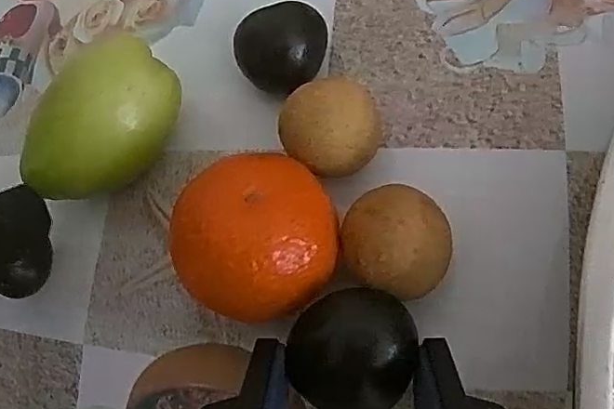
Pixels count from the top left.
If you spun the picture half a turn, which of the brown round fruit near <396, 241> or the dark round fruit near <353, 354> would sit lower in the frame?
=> the brown round fruit
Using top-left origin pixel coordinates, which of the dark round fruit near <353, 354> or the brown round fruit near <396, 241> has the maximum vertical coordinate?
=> the dark round fruit
